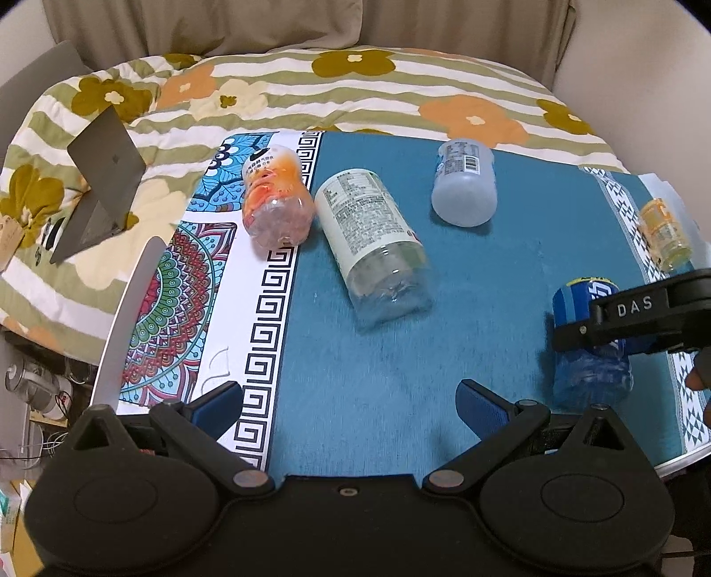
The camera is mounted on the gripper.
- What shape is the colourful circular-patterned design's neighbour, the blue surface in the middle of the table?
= Roughly rectangular
- Please determine how far apart the teal mat @ (378, 355) and the patterned cloth @ (178, 311) are. (Unit: cm) Leave out the unit.
= 16.9
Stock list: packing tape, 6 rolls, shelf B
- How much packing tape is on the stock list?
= 6 rolls
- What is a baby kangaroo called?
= A joey
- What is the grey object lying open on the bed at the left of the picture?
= It is an open laptop.
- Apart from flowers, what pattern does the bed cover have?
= Stripes
